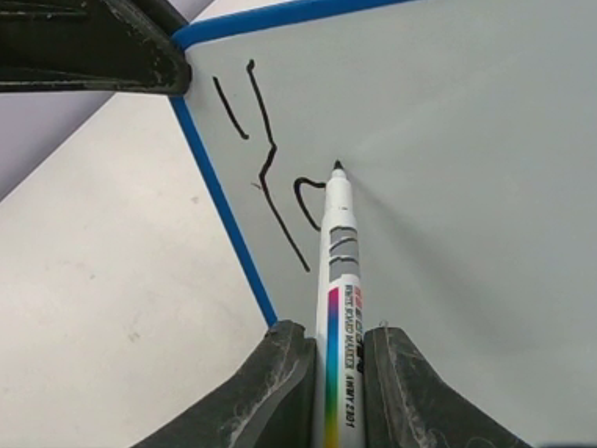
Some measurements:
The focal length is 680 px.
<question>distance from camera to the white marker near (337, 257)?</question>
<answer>16.7 centimetres.</answer>
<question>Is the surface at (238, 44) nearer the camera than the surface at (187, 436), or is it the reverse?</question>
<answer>The surface at (187, 436).</answer>
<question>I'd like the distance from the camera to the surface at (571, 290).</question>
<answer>21.2 centimetres.</answer>
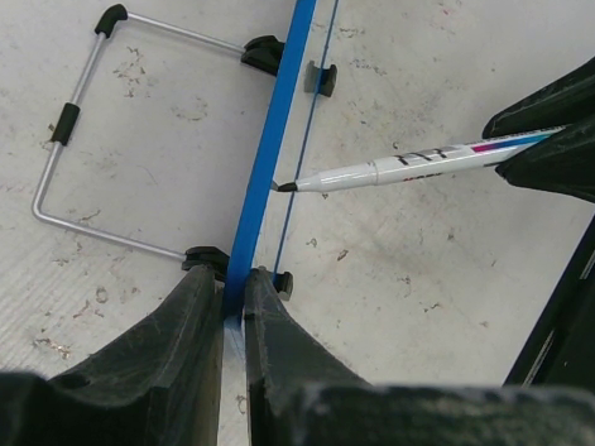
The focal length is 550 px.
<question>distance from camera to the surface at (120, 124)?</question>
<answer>35.1 centimetres.</answer>
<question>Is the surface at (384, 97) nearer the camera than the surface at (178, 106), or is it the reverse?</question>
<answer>The surface at (178, 106).</answer>
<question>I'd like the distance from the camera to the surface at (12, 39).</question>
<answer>33.6 centimetres.</answer>
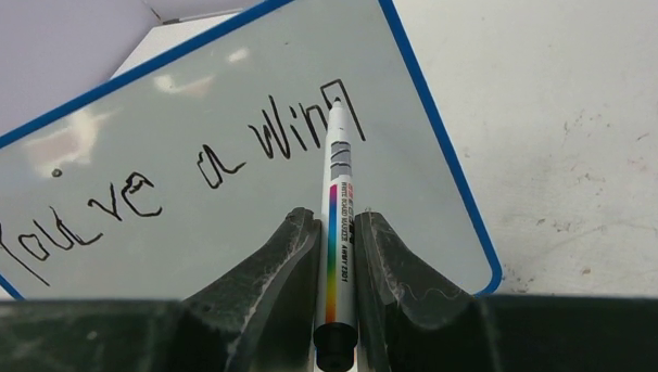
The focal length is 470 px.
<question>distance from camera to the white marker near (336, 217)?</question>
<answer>14.0 centimetres.</answer>
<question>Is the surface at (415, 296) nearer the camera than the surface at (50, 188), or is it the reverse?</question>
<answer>The surface at (415, 296).</answer>
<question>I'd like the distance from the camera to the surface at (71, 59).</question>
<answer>81.0 centimetres.</answer>
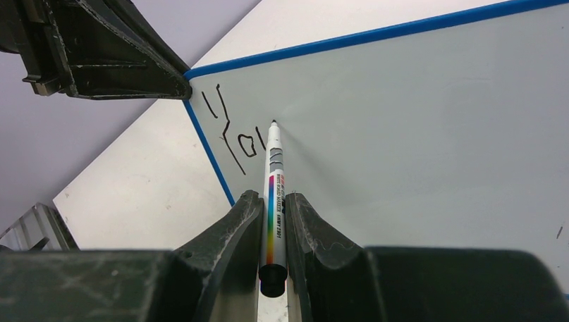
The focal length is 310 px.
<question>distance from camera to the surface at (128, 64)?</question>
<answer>21.3 centimetres.</answer>
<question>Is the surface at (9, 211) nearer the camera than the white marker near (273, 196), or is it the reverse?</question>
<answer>The white marker near (273, 196).</answer>
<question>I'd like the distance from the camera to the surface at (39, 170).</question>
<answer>58.4 centimetres.</answer>
